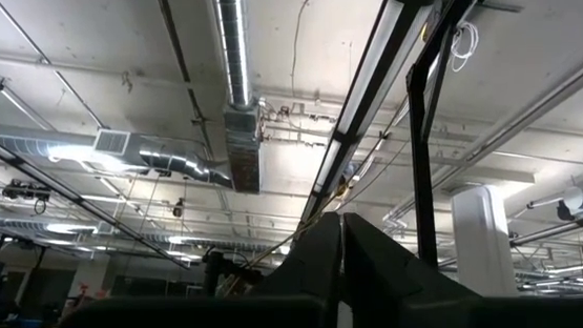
Measured from the camera, is the surface at (x=181, y=18) farther than the surface at (x=154, y=99)?
Answer:
no
From this vantage point, how far off is the surface at (x=536, y=24)? Reply in plain English.
Answer:
Its depth is about 152 centimeters.
Is the surface at (x=29, y=100) located more distant from the camera compared to the surface at (x=499, y=35)?
Answer:
yes
distance camera the surface at (x=83, y=243)
Reply in plain English.
Answer:
The depth is 445 centimeters.
